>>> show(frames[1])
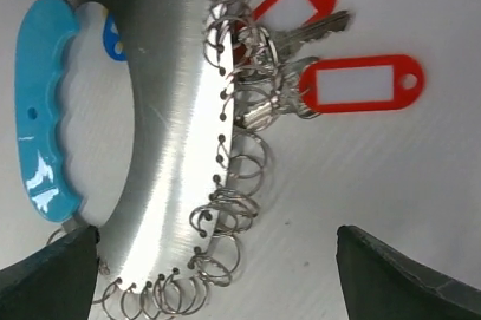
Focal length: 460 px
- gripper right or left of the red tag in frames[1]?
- left
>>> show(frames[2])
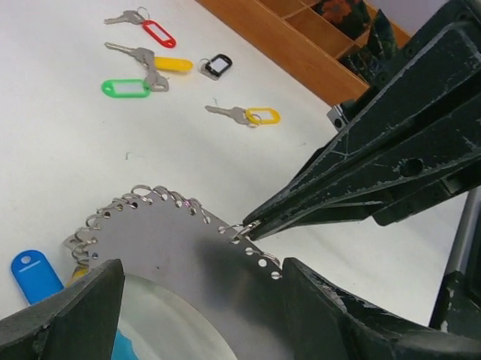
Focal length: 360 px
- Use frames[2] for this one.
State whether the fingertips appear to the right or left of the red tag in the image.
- right
